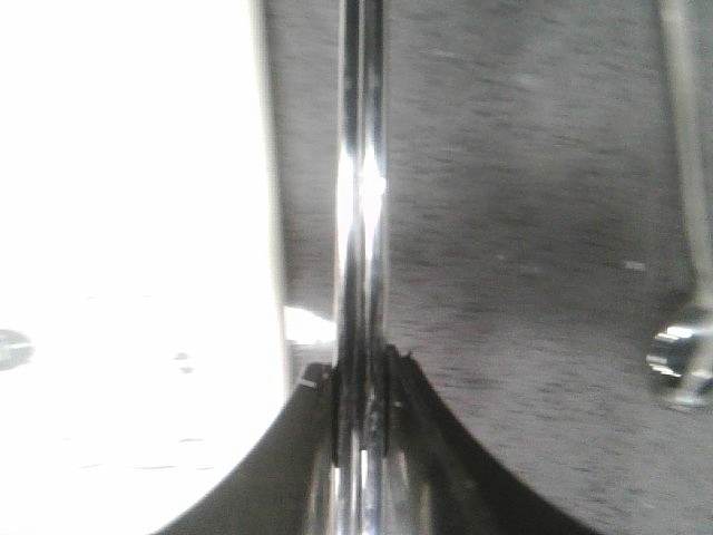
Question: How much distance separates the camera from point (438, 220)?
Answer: Relative to the camera, point (438, 220) sits at a depth of 21 centimeters.

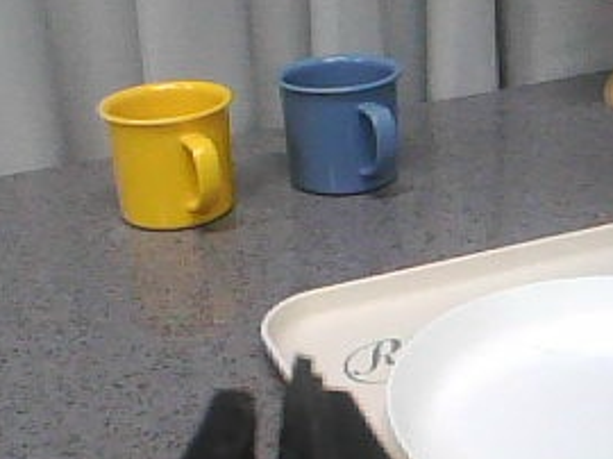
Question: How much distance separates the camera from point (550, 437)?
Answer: Relative to the camera, point (550, 437) sits at a depth of 41 centimeters.

